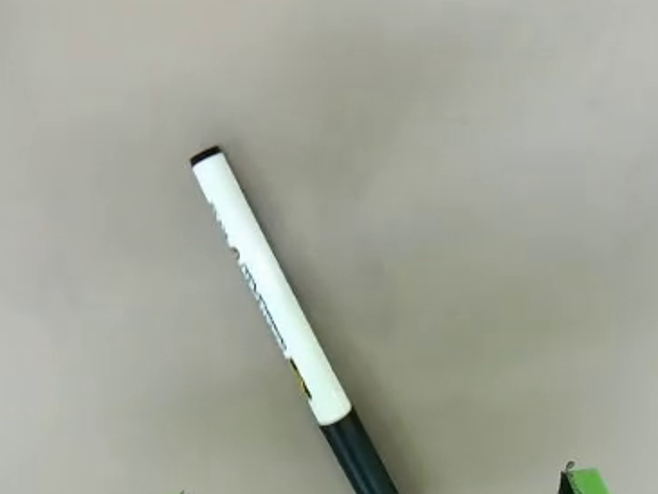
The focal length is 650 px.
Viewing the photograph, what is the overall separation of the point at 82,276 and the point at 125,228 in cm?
2.4

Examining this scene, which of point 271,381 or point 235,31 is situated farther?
point 271,381

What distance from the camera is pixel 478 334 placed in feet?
0.634

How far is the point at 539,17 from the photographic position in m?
0.170

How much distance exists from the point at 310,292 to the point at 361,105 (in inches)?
2.28

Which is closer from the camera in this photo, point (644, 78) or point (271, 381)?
point (644, 78)

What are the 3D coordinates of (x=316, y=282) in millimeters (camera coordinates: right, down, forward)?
(-4, 10, 196)

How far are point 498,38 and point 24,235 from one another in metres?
0.162

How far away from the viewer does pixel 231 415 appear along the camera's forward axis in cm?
21.0

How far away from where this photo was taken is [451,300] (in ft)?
0.630

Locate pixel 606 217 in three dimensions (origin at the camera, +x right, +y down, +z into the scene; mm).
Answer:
(81, -10, 180)

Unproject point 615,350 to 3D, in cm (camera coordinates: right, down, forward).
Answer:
(9.0, 3.1, 18.9)

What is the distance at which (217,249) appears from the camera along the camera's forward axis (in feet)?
0.647

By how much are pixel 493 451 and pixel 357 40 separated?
0.443ft

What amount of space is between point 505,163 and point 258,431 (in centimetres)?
11.7

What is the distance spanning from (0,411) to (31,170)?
0.095 meters

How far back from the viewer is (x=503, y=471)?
0.203m

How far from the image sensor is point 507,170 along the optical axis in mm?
181

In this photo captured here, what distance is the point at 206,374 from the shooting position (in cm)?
20.8

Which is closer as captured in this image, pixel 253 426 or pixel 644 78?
pixel 644 78

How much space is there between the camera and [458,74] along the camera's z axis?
0.177 metres
